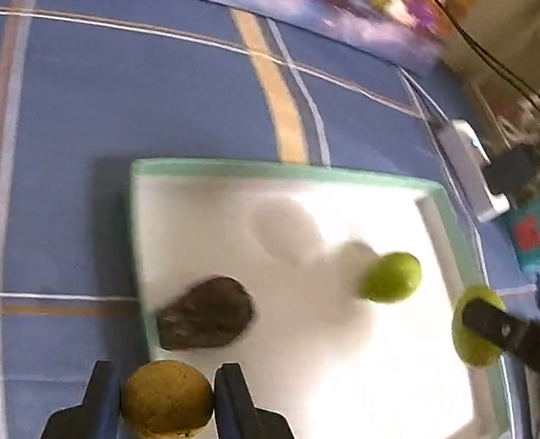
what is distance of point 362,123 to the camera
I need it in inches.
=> Point 362,123 sits about 16.2in away.
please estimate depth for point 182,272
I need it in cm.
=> Looks like 24.4cm.
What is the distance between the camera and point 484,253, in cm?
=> Roughly 44.0cm.
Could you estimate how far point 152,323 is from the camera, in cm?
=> Somewhere near 19.6cm.
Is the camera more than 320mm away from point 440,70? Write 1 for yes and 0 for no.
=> 1
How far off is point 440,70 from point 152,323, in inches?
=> ~24.3in
